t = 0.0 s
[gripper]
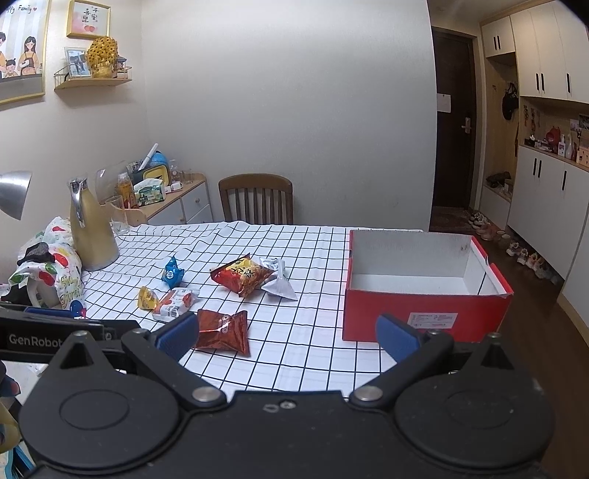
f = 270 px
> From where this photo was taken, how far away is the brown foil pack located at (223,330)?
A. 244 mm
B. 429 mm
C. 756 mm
B
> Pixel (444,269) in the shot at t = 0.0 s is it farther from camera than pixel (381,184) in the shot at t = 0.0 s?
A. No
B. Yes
A
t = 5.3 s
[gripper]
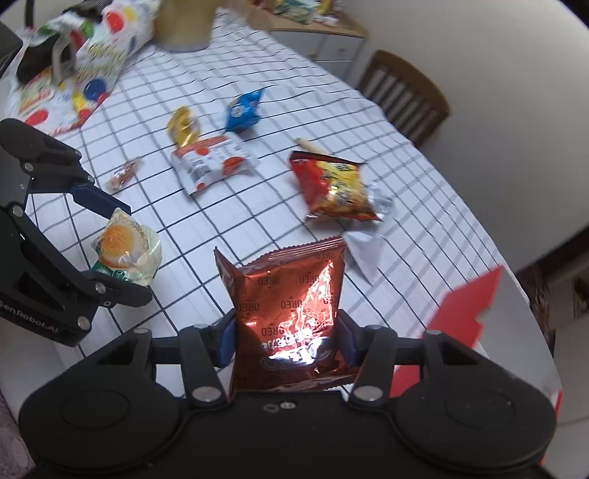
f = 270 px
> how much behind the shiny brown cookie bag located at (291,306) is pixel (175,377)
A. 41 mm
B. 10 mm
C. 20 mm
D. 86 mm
D
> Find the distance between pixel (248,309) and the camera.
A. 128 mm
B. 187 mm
A
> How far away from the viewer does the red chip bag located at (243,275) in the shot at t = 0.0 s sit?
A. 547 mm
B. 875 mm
A
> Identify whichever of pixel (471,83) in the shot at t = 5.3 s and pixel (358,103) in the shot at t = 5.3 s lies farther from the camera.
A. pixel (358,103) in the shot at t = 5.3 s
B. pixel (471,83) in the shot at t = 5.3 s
B
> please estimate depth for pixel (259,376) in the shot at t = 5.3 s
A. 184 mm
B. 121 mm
B
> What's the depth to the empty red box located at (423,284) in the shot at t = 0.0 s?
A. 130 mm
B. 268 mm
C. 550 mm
C
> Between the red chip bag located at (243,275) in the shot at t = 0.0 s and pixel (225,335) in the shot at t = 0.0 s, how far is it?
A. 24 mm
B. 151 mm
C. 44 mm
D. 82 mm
B
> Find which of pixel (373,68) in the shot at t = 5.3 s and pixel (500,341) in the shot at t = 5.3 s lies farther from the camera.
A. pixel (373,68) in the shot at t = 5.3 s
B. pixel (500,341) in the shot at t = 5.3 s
A
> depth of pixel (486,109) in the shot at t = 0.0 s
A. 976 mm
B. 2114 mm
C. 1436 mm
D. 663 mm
B
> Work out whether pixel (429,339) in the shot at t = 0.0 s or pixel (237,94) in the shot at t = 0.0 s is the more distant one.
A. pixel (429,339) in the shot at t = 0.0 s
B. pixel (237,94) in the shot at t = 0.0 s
B
